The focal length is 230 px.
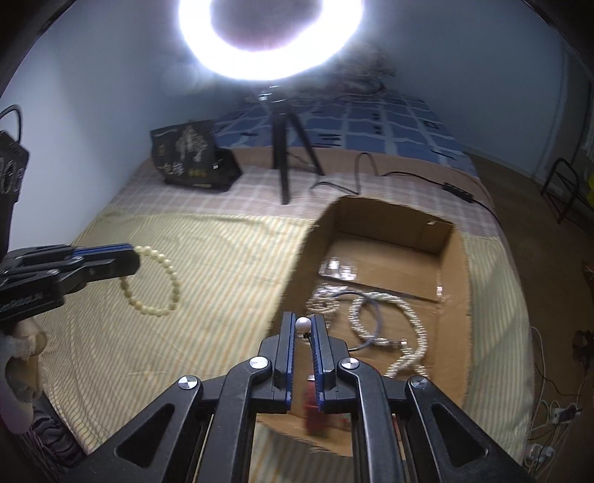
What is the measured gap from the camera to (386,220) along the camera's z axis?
0.906 ft

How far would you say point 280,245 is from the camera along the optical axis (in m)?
0.319

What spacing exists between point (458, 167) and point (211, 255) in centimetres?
62.0

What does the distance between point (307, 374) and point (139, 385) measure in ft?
0.707

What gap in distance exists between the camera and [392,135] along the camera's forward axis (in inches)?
23.27

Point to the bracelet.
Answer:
[156, 286]

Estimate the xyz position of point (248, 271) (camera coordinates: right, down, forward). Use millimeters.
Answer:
(-66, 17, 298)

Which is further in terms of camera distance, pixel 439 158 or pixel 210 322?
pixel 439 158

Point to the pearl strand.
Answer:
(421, 335)

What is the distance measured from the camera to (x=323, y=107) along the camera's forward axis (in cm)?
80.1

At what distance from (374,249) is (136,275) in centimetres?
37.6

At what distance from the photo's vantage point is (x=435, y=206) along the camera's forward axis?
350 millimetres

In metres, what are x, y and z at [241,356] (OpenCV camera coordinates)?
(-0.062, 0.106, 0.227)

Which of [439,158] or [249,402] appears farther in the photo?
[439,158]

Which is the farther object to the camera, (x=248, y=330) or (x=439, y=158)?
(x=439, y=158)

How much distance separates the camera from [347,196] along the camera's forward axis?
0.272 meters

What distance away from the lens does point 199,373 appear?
21.6cm

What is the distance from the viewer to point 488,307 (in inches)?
8.64

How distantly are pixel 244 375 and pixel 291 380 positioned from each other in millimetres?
17

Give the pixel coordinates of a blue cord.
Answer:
(378,315)
